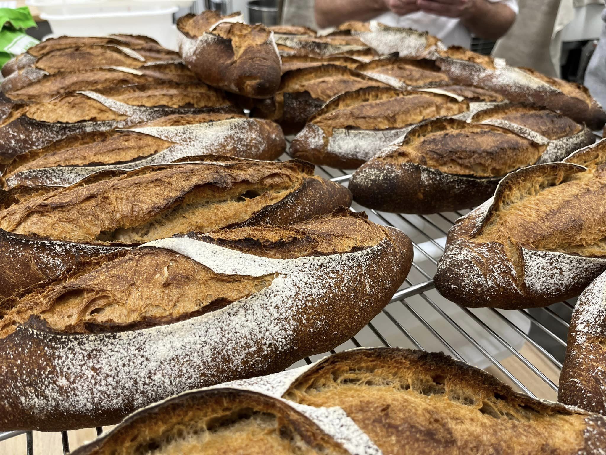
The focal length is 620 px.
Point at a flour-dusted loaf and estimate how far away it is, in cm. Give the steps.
Pixel: (368, 123)
Endpoints: (290, 149), (460, 98)
Size in the image = sqrt((460 - 290)^2 + (149 - 98)^2) = 177 px
Real size: about 22.6 cm
Distance = focal length * real size / size in the image = 620 * 22.6 / 177 = 79.2 cm
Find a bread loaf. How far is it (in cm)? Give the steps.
Pixel: (462, 159)
Endpoints: (353, 192), (580, 125)
Size in the image = sqrt((580 - 353)^2 + (192 - 125)^2) = 237 px
Real size: about 27.5 cm
Distance = focal length * real size / size in the image = 620 * 27.5 / 237 = 71.9 cm
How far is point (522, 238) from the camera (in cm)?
59.6
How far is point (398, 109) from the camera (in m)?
0.792
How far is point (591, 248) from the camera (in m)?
0.601
